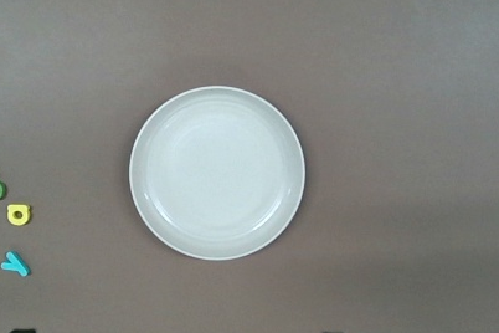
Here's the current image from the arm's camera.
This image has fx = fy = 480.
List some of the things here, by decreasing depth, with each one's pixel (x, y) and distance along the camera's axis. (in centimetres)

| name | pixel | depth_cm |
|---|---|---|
| yellow letter | [17, 214] | 57.8 |
| white plate | [216, 173] | 56.6 |

